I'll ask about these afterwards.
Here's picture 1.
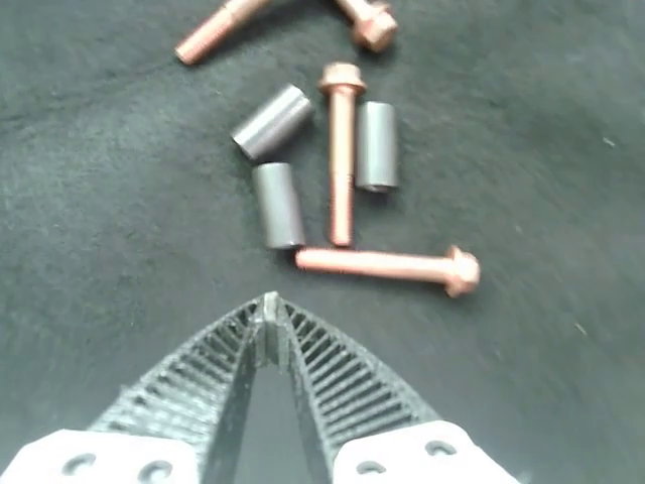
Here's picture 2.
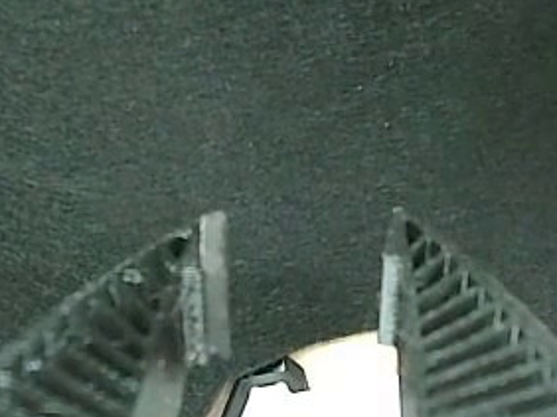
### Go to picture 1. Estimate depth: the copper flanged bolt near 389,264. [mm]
190 mm

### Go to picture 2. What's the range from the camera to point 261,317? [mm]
243 mm

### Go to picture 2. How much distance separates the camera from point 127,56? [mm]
203 mm

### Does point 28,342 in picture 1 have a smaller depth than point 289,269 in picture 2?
yep

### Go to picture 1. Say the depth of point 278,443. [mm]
197 mm

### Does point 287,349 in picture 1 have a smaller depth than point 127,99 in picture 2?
yep

